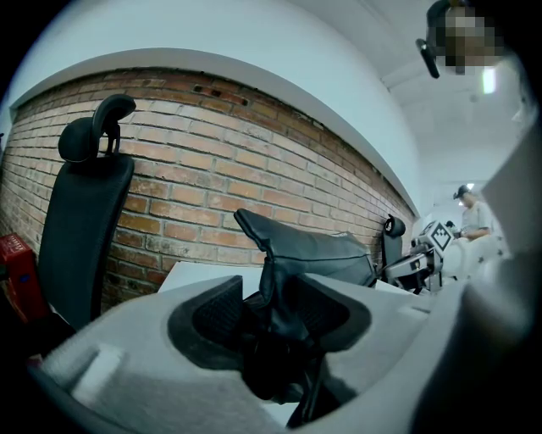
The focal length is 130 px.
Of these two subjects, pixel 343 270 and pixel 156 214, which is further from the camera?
pixel 156 214

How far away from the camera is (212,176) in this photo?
1.283 feet

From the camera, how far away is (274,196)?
483 millimetres

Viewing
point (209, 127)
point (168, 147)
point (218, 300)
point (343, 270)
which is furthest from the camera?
point (209, 127)

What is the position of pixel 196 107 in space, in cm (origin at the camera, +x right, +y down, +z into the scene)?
(-26.9, -39.0, 33.8)

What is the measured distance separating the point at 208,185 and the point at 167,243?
9.32 inches

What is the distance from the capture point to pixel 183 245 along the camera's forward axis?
36.5cm

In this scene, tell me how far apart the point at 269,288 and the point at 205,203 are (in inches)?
14.87

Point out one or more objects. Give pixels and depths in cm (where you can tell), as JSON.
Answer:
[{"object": "black office chair", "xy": [85, 221]}, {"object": "bag", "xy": [313, 250], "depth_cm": 12.3}]

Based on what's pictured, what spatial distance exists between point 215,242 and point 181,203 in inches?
6.65

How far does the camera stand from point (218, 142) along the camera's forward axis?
38.7cm

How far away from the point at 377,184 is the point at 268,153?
2.996ft

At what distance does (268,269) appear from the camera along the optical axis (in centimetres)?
9.2

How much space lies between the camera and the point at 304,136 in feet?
1.709

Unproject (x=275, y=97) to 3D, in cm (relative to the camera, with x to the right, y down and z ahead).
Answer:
(2.1, -51.3, 43.6)

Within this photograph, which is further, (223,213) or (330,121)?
(330,121)

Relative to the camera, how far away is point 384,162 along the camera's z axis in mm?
621

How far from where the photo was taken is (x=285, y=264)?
9.6 cm
